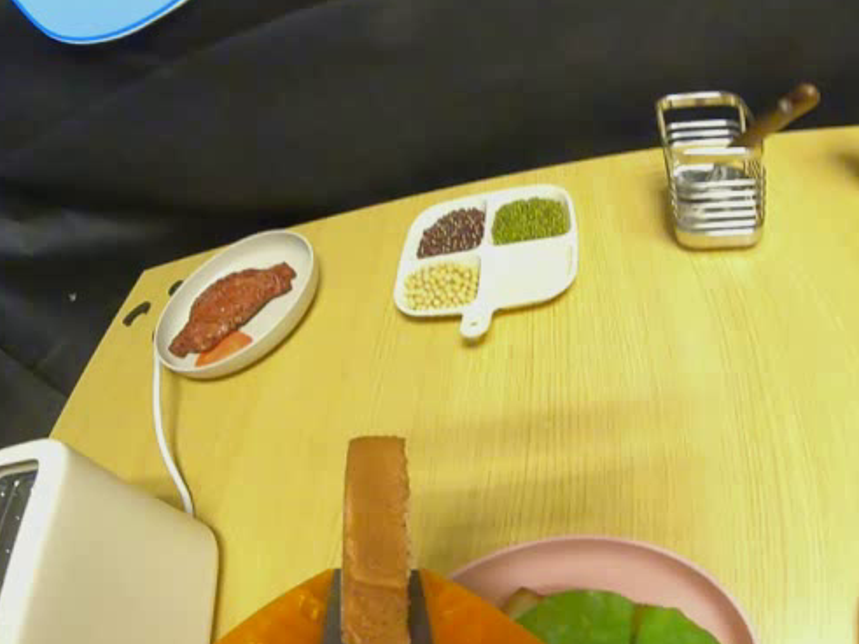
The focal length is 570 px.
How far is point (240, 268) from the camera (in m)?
0.643
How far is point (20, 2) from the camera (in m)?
0.462
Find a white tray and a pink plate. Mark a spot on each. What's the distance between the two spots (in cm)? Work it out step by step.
White tray: at (529, 272), depth ≈ 43.9 cm
Pink plate: at (551, 564), depth ≈ 27.1 cm
Difference in the image plane ≈ 20.1 cm
Depth difference = 43.9 - 27.1 = 16.8 cm
Distance = sqrt(difference in the image plane^2 + depth difference^2) = sqrt(20.1^2 + 16.8^2) = 26.2 cm
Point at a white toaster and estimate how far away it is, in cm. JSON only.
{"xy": [69, 590], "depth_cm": 24.0}
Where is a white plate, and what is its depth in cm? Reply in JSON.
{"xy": [272, 245], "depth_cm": 63.3}
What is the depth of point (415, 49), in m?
0.515
